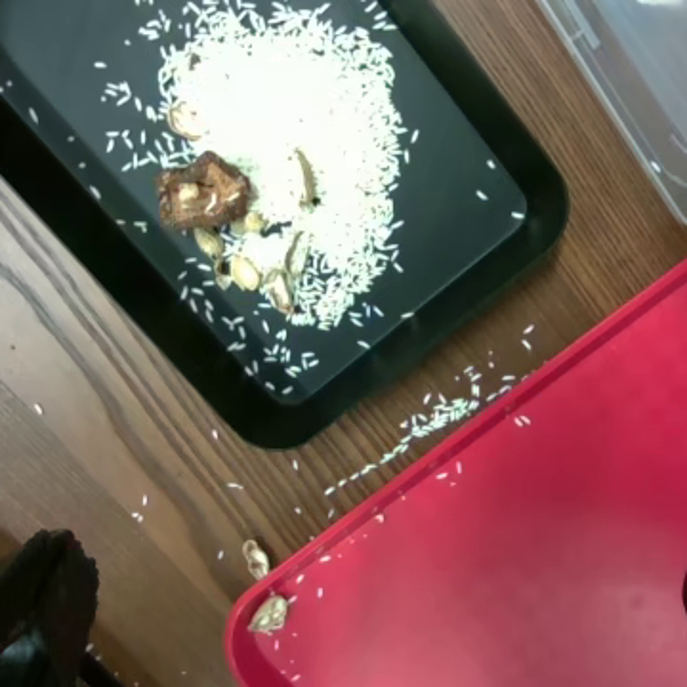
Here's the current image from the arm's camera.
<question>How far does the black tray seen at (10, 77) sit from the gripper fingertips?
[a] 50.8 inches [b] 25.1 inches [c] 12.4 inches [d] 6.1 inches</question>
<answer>[c] 12.4 inches</answer>
